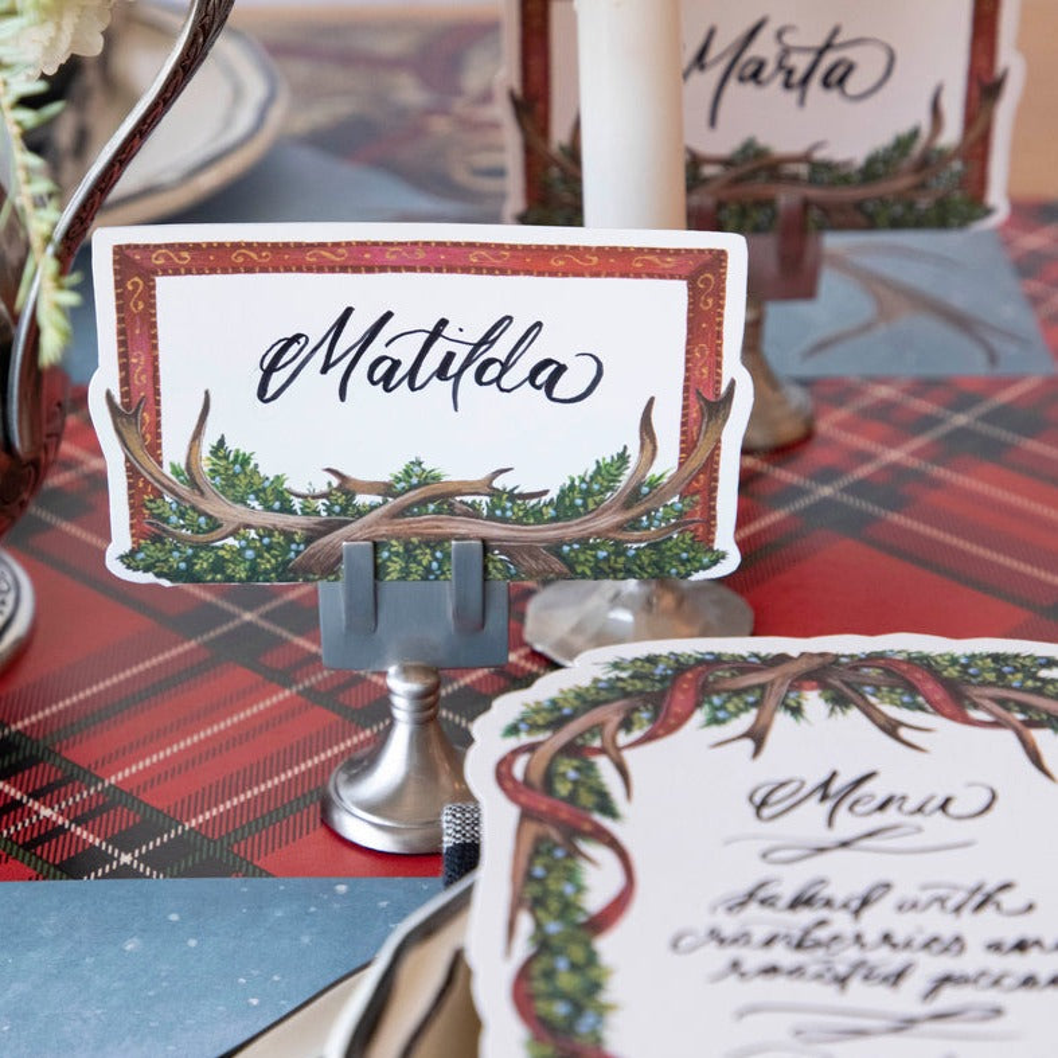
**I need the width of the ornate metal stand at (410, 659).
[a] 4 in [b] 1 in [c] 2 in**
b

